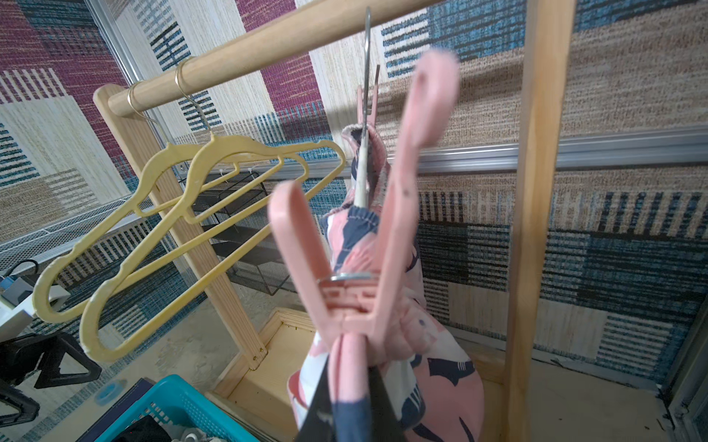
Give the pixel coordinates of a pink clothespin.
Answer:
(356,291)

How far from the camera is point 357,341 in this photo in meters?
0.068

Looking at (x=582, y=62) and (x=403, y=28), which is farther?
(x=403, y=28)

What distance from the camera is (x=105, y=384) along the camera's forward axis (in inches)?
25.99

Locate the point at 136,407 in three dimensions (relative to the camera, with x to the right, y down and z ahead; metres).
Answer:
(-0.406, 0.335, 0.471)

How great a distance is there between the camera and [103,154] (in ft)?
2.318

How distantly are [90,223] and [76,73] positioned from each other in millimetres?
370

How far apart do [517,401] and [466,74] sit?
0.390 m

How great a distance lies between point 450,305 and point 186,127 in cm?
87.4

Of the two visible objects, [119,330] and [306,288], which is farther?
[119,330]

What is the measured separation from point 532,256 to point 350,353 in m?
0.191

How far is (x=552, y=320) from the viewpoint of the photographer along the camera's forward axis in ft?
1.545

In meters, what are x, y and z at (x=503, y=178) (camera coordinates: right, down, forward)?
(0.249, -0.061, 0.405)

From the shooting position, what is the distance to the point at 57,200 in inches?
25.16

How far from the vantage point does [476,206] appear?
448 mm

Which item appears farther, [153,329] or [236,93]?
[236,93]

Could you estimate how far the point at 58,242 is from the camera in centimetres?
61.8

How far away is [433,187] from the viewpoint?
18.53 inches
